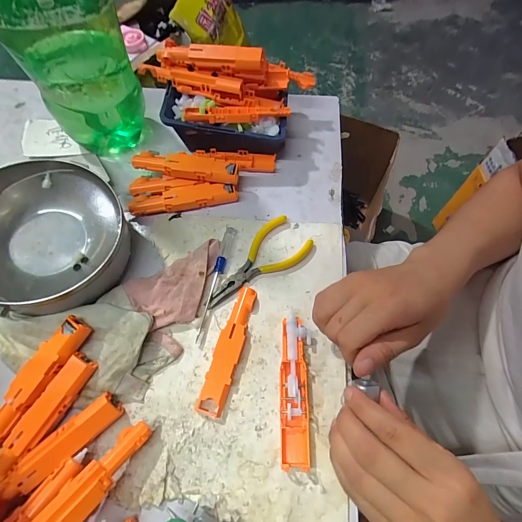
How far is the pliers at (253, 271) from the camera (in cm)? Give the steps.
Edge pixels: (286, 222), (211, 298)
Real size across the line of sight ≈ 11.3 cm
Size in pixels = sqrt((286 - 211)^2 + (298 - 222)^2) = 107 px
Focal length ≈ 320 px
Depth = focal length * real size / size in pixels = 320 * 11.3 / 107 = 33.8 cm
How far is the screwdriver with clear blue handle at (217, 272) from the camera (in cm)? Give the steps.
Edge pixels: (231, 227), (197, 343)
Real size across the line of sight ≈ 12.5 cm
Size in pixels = sqrt((231 - 197)^2 + (343 - 227)^2) = 121 px
Depth = focal length * real size / size in pixels = 320 * 12.5 / 121 = 33.1 cm
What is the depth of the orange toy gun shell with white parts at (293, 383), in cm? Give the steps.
Edge pixels: (292, 314), (296, 469)
Real size across the line of sight ≈ 13.6 cm
Size in pixels = sqrt((296 - 292)^2 + (469 - 314)^2) = 155 px
Depth = focal length * real size / size in pixels = 320 * 13.6 / 155 = 28.1 cm
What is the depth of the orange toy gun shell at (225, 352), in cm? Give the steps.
Edge pixels: (249, 287), (207, 415)
Real size across the line of sight ≈ 12.6 cm
Size in pixels = sqrt((249 - 207)^2 + (415 - 287)^2) = 135 px
Depth = focal length * real size / size in pixels = 320 * 12.6 / 135 = 29.9 cm
